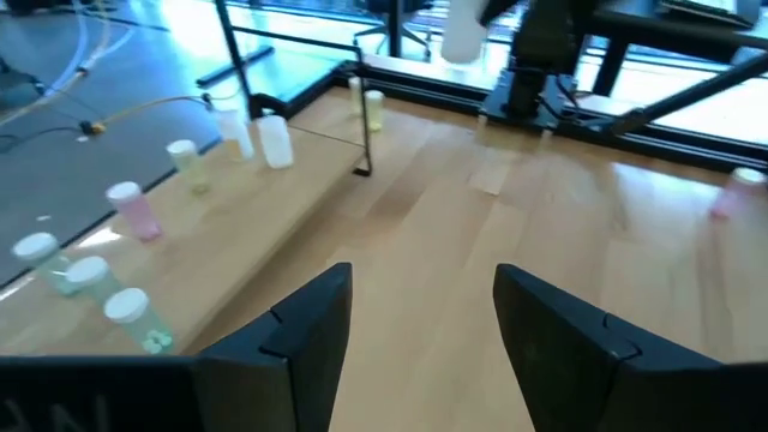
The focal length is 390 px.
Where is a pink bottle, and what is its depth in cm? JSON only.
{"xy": [126, 198], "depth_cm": 37.3}
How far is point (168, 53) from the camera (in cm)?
318.3
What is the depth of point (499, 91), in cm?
68.1
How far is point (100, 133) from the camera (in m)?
2.301
